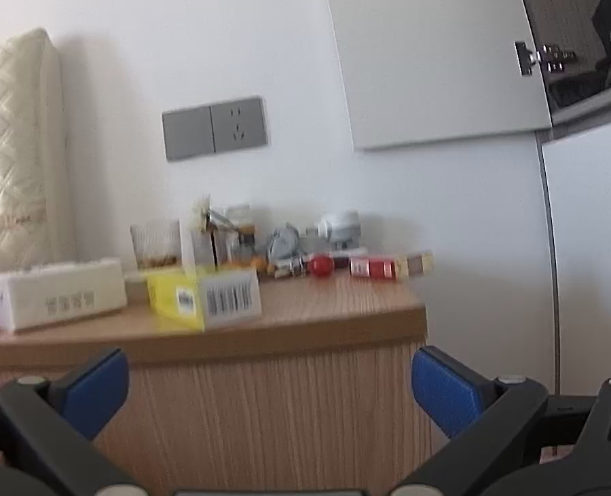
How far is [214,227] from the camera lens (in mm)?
782

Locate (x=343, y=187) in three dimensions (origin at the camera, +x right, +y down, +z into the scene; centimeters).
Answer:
(6.3, -10.0, 83.3)

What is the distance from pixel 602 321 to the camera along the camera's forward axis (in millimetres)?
662

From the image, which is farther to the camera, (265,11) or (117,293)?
(265,11)

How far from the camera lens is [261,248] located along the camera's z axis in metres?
0.771

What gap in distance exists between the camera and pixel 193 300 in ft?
1.281

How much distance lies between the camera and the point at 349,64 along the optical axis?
2.614ft

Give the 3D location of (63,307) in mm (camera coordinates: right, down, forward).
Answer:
(-247, 62, 475)

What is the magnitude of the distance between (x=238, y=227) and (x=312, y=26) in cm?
37.2

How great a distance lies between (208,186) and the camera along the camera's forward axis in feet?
2.761

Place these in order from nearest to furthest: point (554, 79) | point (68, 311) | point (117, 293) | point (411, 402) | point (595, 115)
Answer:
point (411, 402), point (68, 311), point (117, 293), point (595, 115), point (554, 79)

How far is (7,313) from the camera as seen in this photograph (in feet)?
1.445

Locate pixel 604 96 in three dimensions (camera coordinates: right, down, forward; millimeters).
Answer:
(423, -207, 596)

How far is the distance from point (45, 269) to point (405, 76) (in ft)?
2.038

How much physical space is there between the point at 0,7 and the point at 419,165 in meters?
0.900

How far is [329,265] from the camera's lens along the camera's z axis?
615mm

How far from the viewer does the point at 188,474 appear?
400 mm

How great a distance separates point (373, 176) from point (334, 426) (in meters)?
0.521

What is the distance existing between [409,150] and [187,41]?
0.431 m

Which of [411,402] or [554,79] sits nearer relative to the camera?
[411,402]

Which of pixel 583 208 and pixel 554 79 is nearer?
pixel 583 208

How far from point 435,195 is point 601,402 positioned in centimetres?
77.6

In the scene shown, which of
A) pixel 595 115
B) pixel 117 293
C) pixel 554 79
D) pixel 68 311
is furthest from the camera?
pixel 554 79
